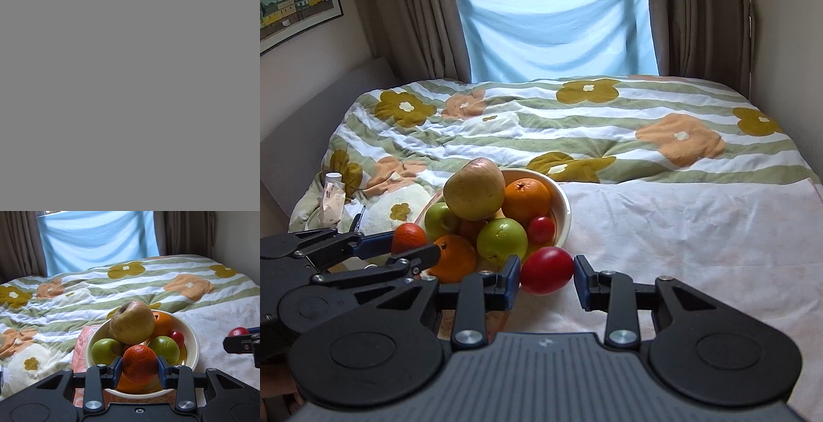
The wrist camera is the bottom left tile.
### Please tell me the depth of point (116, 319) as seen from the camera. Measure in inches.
around 9 in

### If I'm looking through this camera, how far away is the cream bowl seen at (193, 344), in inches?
around 10 in

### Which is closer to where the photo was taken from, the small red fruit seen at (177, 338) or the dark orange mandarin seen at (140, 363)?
the dark orange mandarin

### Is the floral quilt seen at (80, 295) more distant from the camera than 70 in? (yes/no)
no

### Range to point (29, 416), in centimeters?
around 4 cm

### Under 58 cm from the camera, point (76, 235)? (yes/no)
no

